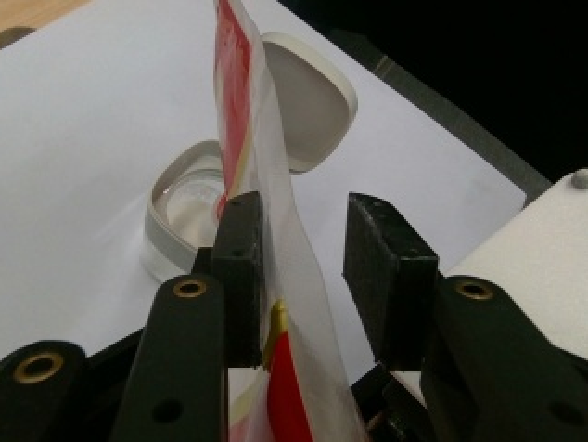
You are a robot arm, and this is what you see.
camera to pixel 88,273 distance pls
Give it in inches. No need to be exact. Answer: Approximately 11 in.
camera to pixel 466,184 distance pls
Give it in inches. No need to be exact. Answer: Approximately 18 in.
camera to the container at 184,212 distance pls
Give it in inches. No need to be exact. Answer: Approximately 11 in.
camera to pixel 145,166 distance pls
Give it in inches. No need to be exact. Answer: Approximately 13 in.
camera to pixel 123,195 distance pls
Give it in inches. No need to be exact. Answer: Approximately 13 in.
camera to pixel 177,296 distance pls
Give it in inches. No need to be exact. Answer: Approximately 3 in.
